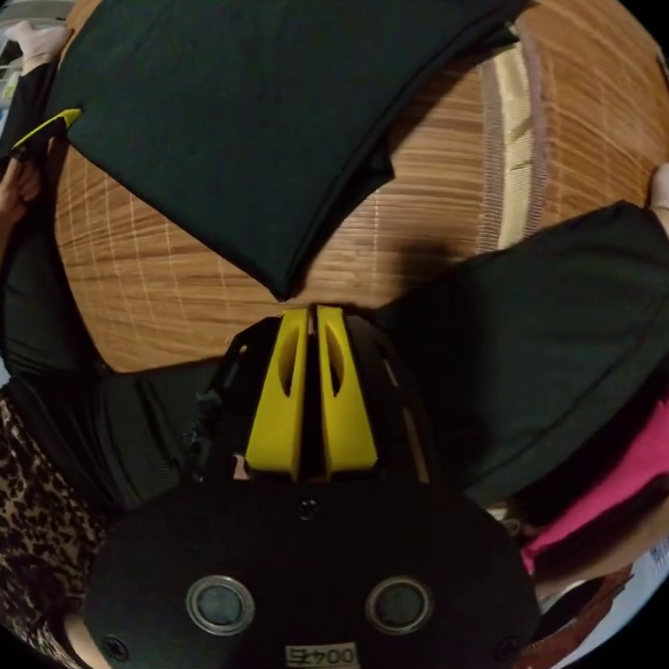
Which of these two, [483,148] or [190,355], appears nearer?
[483,148]

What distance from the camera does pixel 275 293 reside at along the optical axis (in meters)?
0.241

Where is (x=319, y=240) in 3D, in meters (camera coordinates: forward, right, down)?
(0.215, -0.013, -0.086)

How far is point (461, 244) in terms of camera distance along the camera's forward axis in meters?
0.189

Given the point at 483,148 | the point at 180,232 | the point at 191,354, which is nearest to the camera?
the point at 483,148

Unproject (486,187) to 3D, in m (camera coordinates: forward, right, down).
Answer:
(0.162, 0.131, -0.121)

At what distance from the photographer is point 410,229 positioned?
0.194 meters

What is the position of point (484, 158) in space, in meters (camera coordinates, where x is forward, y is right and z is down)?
(0.152, 0.129, -0.143)

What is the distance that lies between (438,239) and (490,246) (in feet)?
0.158

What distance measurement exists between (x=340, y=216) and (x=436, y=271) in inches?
3.82

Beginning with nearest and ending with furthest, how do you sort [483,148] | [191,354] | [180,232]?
[483,148], [180,232], [191,354]

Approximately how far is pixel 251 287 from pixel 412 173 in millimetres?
197

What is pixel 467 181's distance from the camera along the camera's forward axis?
0.165m

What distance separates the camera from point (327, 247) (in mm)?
217

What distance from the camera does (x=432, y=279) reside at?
8.13 inches

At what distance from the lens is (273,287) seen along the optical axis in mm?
236

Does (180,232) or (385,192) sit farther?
(180,232)

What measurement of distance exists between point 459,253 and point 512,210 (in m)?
0.064

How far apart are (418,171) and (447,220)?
0.157 ft

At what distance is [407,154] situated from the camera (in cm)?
16.6

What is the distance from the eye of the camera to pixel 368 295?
0.228m

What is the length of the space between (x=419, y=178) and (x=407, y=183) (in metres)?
0.012
